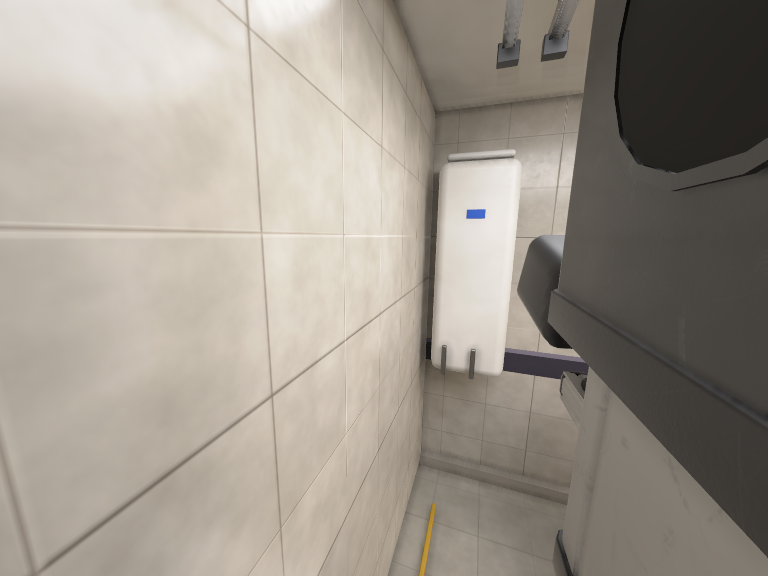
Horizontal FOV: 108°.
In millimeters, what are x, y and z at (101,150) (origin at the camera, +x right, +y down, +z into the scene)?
(-271, -132, 269)

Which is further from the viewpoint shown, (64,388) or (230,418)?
(230,418)

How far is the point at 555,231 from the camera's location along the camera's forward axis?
1727 mm

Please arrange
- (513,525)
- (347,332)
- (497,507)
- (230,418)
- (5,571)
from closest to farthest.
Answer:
1. (5,571)
2. (230,418)
3. (347,332)
4. (513,525)
5. (497,507)

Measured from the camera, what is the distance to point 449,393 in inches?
83.80

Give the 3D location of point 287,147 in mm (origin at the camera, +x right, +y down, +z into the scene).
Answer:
(-178, -259, 517)

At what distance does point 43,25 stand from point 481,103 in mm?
1944

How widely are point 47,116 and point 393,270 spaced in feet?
3.383

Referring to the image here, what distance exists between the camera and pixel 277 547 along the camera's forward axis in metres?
0.575

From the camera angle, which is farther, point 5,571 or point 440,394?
point 440,394

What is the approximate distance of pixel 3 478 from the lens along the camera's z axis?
22.6 cm

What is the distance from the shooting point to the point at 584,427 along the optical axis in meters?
0.109

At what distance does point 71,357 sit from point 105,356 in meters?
0.026

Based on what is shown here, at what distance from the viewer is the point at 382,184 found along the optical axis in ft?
3.301

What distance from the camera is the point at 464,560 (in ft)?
5.204

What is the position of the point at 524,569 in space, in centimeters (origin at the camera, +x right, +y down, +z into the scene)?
(77.5, 155.3, 154.7)

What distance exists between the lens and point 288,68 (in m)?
0.505

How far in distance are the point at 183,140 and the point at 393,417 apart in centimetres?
136.6

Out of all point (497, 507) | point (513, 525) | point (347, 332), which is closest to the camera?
point (347, 332)

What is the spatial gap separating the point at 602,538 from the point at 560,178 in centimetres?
200.1

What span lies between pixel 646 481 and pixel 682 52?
97 mm

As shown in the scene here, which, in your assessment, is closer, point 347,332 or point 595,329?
point 595,329

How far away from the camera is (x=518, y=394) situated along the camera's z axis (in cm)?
196.4
